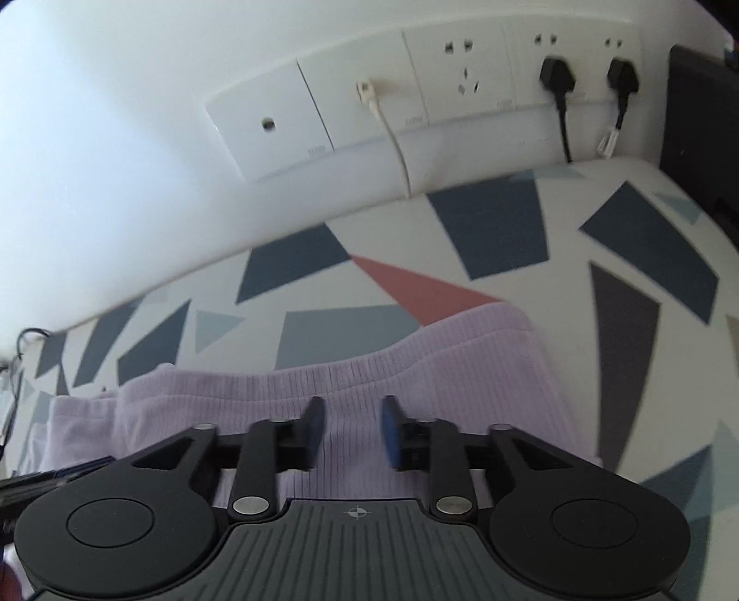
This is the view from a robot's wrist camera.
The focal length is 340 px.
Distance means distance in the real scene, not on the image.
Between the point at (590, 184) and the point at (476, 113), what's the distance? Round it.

0.12 meters

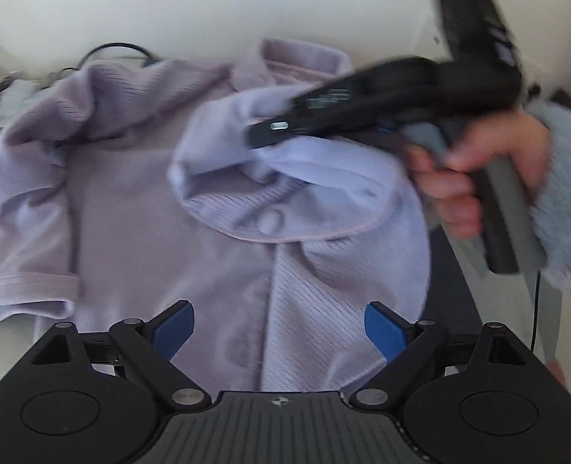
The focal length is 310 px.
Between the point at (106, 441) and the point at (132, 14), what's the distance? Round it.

0.56 meters

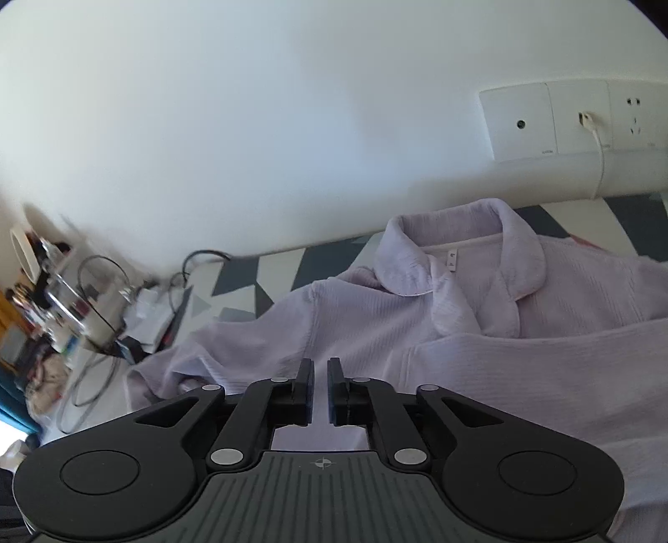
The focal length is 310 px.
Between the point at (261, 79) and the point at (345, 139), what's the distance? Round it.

0.13 meters

